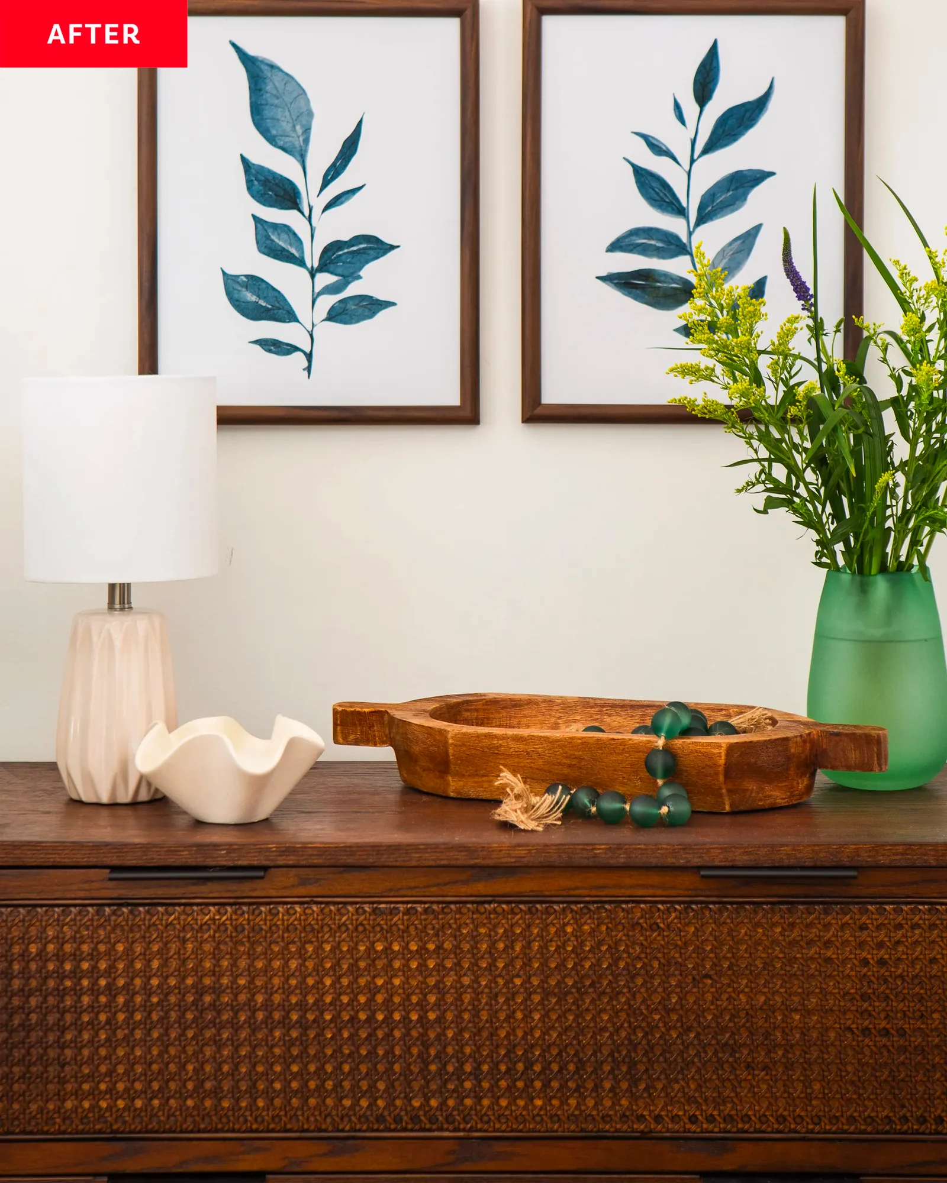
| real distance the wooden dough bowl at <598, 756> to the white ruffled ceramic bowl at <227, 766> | 0.30 metres |
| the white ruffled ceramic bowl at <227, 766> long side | 0.15 metres |
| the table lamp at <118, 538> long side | 0.35 metres |
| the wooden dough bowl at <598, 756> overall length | 0.47 metres |
